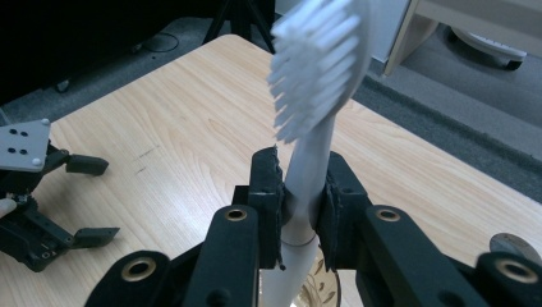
Q1. Tell me whether the surface at (x=353, y=196) is closer to the camera than the surface at (x=61, y=204).
A1. Yes

Q2. Seen from the camera, which is farther off, the surface at (x=389, y=177) or the surface at (x=109, y=86)?
A2. surface at (x=109, y=86)

Q3. What distance is the surface at (x=486, y=124) from the camera at? Give it in centimeters. Just the number.
A3. 119.4

Q4. Give me the range from the camera to the surface at (x=318, y=36). Give it in centimeters. Just the number.
A4. 5.8

Q5. In three-dimensional space, how far apart are the surface at (x=389, y=177) and the surface at (x=61, y=204)? Give it in centimeters. Just the number.
A5. 39.3

